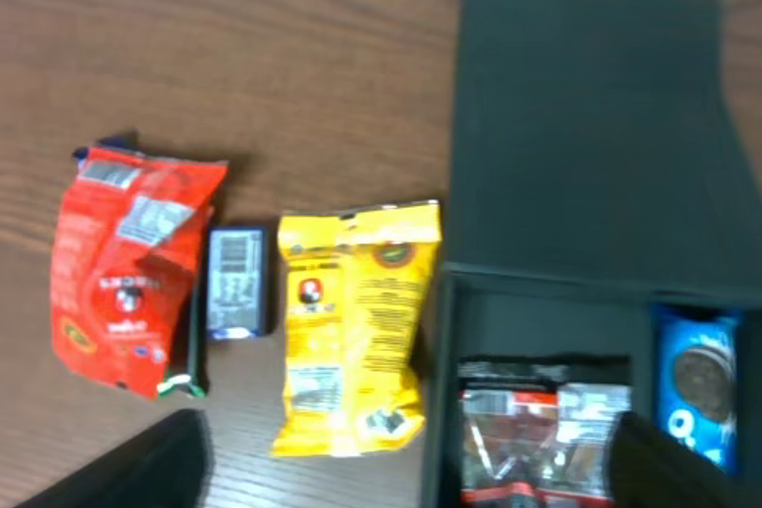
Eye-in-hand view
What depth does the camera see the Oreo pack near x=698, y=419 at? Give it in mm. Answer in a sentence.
The distance between the camera and the Oreo pack near x=698, y=419 comes out to 304 mm.

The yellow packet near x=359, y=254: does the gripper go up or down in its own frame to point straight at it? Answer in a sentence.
For pointing at the yellow packet near x=359, y=254, the required vertical shift in the tool frame is down.

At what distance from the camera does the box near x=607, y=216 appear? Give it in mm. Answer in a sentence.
The box near x=607, y=216 appears at a camera distance of 307 mm.

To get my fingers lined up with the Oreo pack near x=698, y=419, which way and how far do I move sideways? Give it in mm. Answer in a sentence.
The lateral move that lines the hand up with the Oreo pack near x=698, y=419 is 177 mm to the right.

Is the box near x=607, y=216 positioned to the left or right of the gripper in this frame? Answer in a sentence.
The box near x=607, y=216 is positioned to the gripper's right.

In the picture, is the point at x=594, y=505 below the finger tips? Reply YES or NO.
YES.

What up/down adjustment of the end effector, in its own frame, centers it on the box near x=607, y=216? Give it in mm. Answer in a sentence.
The TCP, moving up or down in the end effector's frame to center on the box near x=607, y=216, needs to go 41 mm down.

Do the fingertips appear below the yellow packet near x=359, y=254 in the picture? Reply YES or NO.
YES.

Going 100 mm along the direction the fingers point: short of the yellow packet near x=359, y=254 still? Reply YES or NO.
YES.

